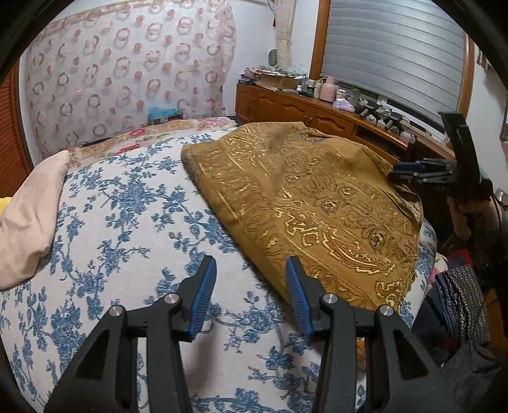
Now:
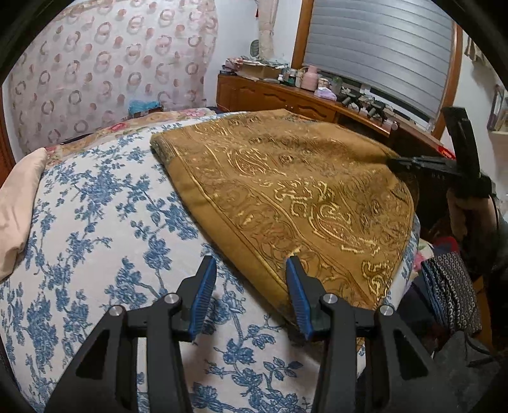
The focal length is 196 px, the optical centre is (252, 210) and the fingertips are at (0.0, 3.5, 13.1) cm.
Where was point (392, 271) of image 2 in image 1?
[405, 289]
